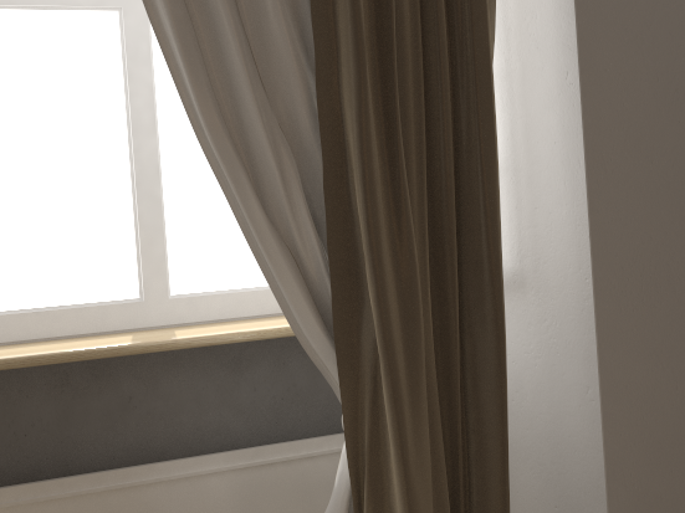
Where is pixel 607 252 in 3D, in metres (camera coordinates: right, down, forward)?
(0.66, -0.01, 2.84)

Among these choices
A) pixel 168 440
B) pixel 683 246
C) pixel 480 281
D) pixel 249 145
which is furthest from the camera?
pixel 168 440

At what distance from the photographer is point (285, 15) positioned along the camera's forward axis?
102 inches

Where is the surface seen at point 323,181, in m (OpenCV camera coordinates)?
(-0.04, -0.17, 2.59)

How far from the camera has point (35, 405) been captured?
119 inches

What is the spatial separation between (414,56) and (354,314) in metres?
0.66

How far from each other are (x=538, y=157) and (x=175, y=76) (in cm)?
102

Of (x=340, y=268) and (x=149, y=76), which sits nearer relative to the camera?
(x=340, y=268)

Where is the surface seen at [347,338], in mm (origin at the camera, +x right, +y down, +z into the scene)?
(10, 193, 2612)

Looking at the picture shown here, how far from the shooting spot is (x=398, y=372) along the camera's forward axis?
2.56 metres

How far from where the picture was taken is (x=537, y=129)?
2.96m

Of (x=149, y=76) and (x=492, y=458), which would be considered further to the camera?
(x=149, y=76)

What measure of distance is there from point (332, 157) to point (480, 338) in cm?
59

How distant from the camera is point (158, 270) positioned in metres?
3.32

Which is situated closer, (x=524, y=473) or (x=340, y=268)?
(x=340, y=268)

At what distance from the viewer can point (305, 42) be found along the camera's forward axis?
2.64 metres

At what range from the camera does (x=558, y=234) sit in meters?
2.92

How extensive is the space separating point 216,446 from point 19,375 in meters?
0.64

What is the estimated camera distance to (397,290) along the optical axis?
2.61 meters

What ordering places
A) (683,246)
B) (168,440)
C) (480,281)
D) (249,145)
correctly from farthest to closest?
(168,440)
(683,246)
(480,281)
(249,145)

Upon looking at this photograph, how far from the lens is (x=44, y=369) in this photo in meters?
3.04

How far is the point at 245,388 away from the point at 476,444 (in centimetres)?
85

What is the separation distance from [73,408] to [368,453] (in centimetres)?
95
